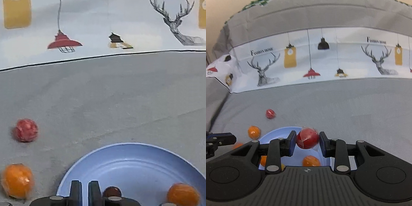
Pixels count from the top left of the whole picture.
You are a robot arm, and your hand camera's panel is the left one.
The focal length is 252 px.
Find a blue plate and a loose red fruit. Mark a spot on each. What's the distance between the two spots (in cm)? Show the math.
Blue plate: at (147, 167), depth ≈ 33.0 cm
Loose red fruit: at (25, 130), depth ≈ 33.4 cm
Difference across the image ≈ 17.1 cm
Depth difference = 33.4 - 33.0 = 0.4 cm
Total distance = √(difference across the image² + depth difference²) = √(17.1² + 0.4²) = 17.1 cm
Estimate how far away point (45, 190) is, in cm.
29.4
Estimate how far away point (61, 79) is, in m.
0.458
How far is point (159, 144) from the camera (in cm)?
37.5
